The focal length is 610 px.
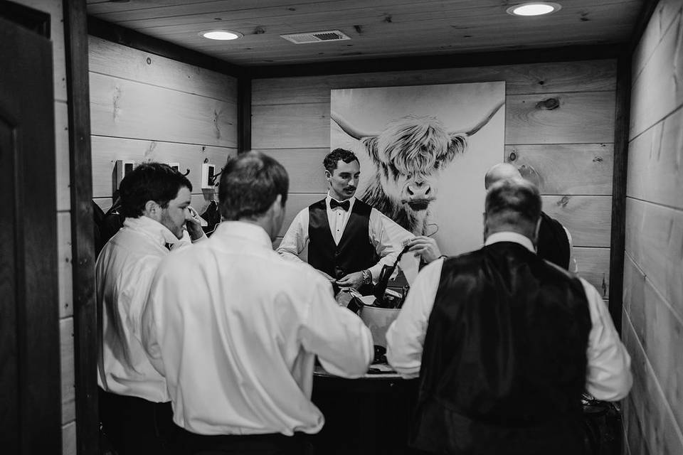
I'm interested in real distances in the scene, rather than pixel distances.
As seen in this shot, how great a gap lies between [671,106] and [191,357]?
1.77 meters

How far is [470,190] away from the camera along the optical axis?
4188 millimetres

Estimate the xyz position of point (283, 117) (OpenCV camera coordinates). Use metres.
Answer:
(-0.44, -0.84, 4.65)

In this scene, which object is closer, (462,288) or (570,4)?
(462,288)

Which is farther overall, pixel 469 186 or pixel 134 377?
pixel 469 186

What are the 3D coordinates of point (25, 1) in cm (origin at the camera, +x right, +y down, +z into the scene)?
(-104, -74, 200)

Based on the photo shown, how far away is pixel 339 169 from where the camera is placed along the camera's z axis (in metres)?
4.12

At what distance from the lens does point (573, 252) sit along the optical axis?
3812 millimetres

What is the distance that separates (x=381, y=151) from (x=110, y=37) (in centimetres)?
192

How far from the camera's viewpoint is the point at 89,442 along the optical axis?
90.2 inches

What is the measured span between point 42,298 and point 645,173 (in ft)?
8.10

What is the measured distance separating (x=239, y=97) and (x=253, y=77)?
0.18 metres

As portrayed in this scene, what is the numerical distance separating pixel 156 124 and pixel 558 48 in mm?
2570

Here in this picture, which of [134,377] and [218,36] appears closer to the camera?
[134,377]

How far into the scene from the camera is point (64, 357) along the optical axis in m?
2.21

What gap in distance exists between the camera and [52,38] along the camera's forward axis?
6.92 ft

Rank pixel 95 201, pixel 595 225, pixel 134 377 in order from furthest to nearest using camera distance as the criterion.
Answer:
1. pixel 595 225
2. pixel 95 201
3. pixel 134 377

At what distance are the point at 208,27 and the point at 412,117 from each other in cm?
156

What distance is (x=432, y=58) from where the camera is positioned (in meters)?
4.19

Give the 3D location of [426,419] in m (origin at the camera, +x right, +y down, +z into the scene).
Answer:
(0.26, 0.59, 1.88)

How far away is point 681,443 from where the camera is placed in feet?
5.51

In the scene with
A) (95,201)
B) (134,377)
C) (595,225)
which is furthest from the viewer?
(595,225)

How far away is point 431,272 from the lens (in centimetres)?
188
